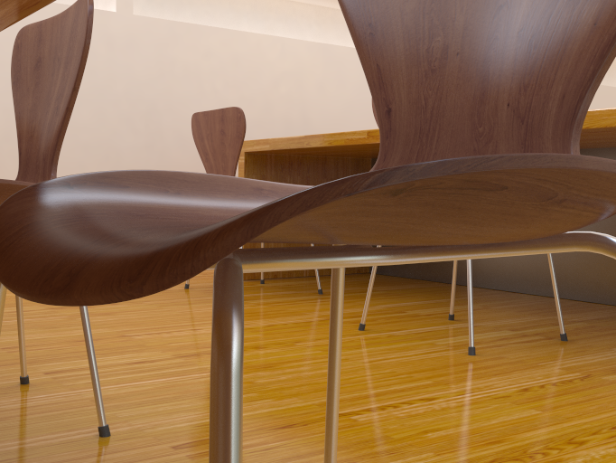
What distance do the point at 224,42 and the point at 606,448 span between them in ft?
10.6

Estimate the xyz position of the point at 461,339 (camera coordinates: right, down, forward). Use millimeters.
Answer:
(407, 288, 2136)

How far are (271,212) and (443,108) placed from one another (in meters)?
0.34

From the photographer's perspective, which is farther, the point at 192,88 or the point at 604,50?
the point at 192,88

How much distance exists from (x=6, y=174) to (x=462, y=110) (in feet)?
10.5

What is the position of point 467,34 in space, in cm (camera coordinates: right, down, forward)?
(12, -14, 59)

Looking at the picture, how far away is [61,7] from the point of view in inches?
140

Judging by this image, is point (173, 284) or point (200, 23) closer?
point (173, 284)

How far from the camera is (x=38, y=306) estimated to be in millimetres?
2630

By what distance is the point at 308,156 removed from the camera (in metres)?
3.67

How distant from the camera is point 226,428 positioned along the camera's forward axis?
0.28 m

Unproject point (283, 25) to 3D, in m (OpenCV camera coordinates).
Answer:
(-0.14, -1.15, 4.52)

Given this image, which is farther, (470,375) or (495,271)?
(495,271)

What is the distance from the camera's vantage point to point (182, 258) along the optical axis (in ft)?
0.97

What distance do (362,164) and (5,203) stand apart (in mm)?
3378

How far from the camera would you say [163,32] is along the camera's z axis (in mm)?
3847

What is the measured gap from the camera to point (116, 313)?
250cm

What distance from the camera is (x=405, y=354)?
1.92 m

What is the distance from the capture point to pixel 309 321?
2.40 metres

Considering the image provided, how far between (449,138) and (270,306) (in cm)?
216

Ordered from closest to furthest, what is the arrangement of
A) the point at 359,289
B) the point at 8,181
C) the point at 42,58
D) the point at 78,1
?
1. the point at 8,181
2. the point at 78,1
3. the point at 42,58
4. the point at 359,289

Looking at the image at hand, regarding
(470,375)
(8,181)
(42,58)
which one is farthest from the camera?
(470,375)

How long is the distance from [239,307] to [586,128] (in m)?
1.98
